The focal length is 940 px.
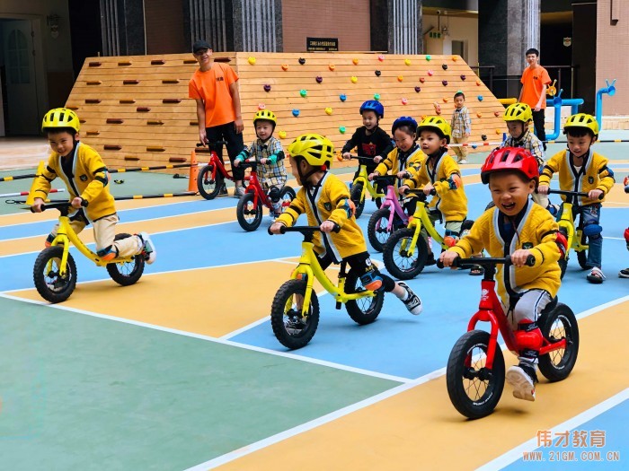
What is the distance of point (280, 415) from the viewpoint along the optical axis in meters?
5.41

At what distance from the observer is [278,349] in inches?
269

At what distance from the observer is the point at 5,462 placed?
4.84m

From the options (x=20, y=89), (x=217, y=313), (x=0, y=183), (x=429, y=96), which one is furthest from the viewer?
(x=20, y=89)

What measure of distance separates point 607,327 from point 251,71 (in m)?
13.1

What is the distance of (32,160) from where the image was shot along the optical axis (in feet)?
68.4

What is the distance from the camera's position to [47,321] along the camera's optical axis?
773 centimetres

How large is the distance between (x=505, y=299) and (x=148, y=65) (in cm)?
1570

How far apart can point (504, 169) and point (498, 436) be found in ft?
5.06

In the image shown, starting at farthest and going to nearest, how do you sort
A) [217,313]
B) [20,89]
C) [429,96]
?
[20,89] → [429,96] → [217,313]

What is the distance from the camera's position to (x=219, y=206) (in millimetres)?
14703

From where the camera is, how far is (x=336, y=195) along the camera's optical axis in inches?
284

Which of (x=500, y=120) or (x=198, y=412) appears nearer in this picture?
(x=198, y=412)

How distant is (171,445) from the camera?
4977 millimetres

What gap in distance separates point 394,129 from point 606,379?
541 cm

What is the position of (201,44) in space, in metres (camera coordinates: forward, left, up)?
(14.53, 1.75, 2.97)

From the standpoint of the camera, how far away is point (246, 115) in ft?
60.0

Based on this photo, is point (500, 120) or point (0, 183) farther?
point (500, 120)

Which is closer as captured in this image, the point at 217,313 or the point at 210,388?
the point at 210,388

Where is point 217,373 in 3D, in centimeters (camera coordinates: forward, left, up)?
(623, 64, -92)

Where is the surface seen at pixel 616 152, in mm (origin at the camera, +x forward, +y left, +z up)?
(23016, -7428, 2053)

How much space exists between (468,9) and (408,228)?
28890 mm

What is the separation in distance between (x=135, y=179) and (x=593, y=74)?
2262 cm
